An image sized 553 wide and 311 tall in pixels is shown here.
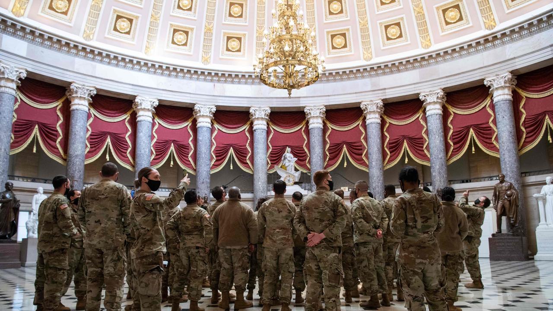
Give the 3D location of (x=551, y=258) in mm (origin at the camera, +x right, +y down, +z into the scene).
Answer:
(8333, 3140, 12281)

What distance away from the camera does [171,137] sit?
17.7m

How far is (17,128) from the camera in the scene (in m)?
14.2

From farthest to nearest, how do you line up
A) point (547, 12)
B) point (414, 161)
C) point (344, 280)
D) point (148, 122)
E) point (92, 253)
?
point (414, 161), point (148, 122), point (547, 12), point (344, 280), point (92, 253)

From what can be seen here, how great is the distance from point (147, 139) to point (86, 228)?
12.4 m

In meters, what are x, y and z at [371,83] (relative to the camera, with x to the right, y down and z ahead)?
(4.18, -3.17, 17.84)

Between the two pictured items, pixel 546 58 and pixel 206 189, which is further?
pixel 206 189

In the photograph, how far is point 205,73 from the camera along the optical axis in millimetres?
17969

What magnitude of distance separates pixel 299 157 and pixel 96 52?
944 cm

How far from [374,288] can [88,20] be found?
15561 mm

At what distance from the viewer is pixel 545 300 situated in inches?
232

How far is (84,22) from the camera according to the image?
16.1 m

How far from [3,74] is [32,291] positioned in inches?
365

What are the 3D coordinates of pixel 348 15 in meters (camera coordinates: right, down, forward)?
(3.27, -6.35, 18.39)

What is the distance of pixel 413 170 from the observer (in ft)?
13.9

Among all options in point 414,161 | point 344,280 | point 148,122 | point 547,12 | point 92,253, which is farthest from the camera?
point 414,161

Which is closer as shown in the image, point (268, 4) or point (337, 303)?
point (337, 303)

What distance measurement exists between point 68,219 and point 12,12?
12.5 meters

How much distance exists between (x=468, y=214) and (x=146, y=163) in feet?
41.8

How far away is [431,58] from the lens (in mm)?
16656

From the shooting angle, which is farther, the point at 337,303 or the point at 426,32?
the point at 426,32

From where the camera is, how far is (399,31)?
58.4 ft

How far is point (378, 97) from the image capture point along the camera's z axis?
1762 centimetres
